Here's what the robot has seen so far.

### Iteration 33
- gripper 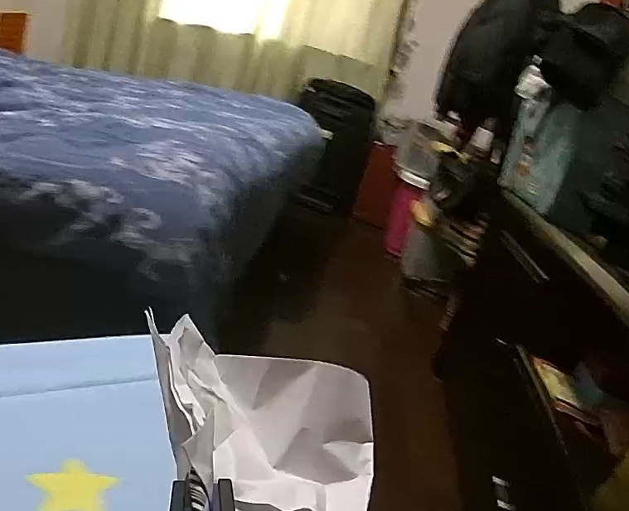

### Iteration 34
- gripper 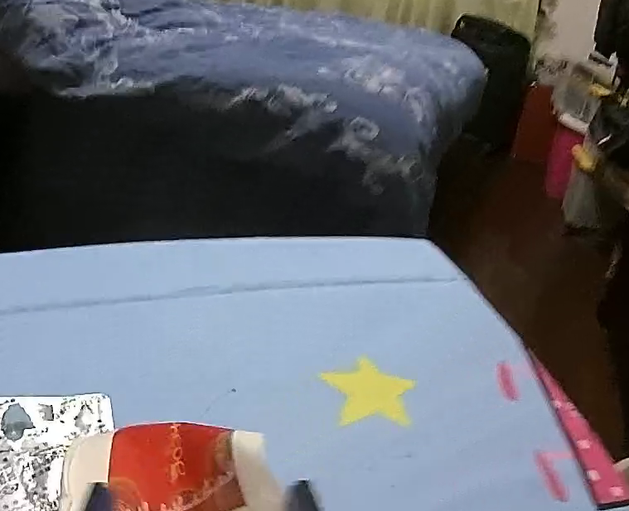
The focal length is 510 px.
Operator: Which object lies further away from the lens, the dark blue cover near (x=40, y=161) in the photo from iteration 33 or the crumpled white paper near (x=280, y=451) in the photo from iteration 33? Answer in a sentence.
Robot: Measured from the camera, the farther of the dark blue cover near (x=40, y=161) in the photo from iteration 33 and the crumpled white paper near (x=280, y=451) in the photo from iteration 33 is the dark blue cover.
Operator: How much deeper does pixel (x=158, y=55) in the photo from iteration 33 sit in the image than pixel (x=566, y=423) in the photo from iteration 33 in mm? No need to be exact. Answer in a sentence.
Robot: The depth offset of pixel (x=158, y=55) in the photo from iteration 33 relative to pixel (x=566, y=423) in the photo from iteration 33 is 2231 millimeters.
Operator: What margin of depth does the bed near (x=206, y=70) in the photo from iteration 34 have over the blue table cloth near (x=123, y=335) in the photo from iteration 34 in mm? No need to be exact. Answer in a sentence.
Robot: With the blue table cloth near (x=123, y=335) in the photo from iteration 34 set to zero depth, the bed near (x=206, y=70) in the photo from iteration 34 sits at 363 millimeters.
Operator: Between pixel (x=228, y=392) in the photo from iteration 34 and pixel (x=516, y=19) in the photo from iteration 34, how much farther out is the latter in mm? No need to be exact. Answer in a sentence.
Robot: The depth of pixel (x=516, y=19) in the photo from iteration 34 minus the depth of pixel (x=228, y=392) in the photo from iteration 34 comes out to 2392 millimeters.
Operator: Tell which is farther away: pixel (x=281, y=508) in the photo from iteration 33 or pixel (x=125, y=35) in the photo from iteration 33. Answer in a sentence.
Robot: Of pixel (x=281, y=508) in the photo from iteration 33 and pixel (x=125, y=35) in the photo from iteration 33, the camera is farther from pixel (x=125, y=35) in the photo from iteration 33.
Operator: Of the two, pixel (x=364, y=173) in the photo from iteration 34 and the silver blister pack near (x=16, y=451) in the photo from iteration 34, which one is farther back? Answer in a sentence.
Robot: Looking at pixel (x=364, y=173) in the photo from iteration 34 and the silver blister pack near (x=16, y=451) in the photo from iteration 34, the one further back is pixel (x=364, y=173) in the photo from iteration 34.
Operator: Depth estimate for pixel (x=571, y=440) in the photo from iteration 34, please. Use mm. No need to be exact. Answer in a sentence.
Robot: Seen from the camera, pixel (x=571, y=440) in the photo from iteration 34 lies at a depth of 239 millimeters.
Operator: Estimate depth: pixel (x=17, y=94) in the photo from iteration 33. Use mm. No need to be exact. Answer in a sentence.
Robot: The scene depth at pixel (x=17, y=94) in the photo from iteration 33 is 850 millimeters.
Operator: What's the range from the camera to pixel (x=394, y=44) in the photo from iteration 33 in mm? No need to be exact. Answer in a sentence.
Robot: The estimated depth of pixel (x=394, y=44) in the photo from iteration 33 from the camera is 2924 millimeters.
